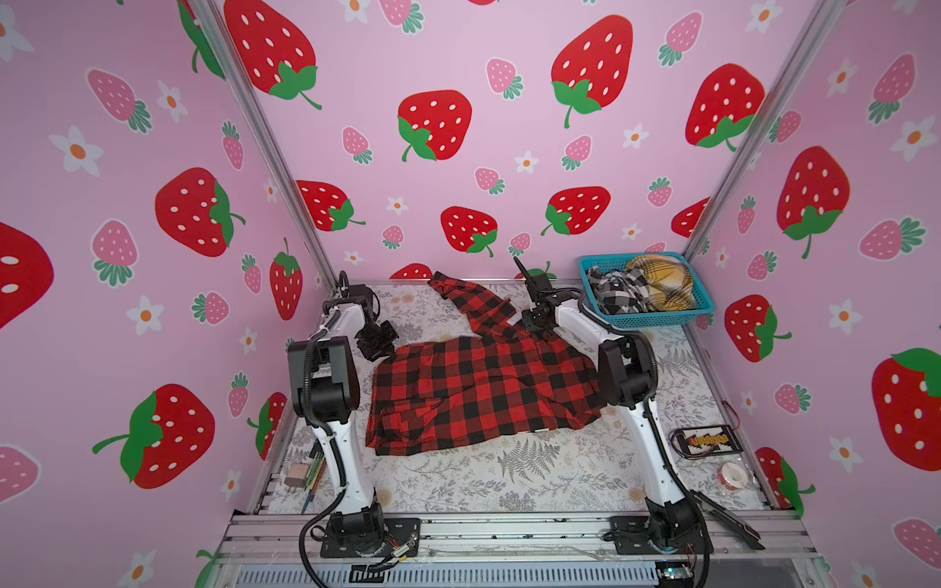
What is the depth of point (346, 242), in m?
1.131
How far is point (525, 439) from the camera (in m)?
0.894
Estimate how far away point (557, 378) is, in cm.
99.0
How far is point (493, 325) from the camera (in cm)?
111.4
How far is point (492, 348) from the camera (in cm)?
104.1
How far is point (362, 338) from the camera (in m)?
0.863
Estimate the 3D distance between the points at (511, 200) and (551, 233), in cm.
17.6
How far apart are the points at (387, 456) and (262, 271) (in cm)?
54.8
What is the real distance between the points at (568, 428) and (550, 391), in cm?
11.3
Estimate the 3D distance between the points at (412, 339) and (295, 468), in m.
0.439
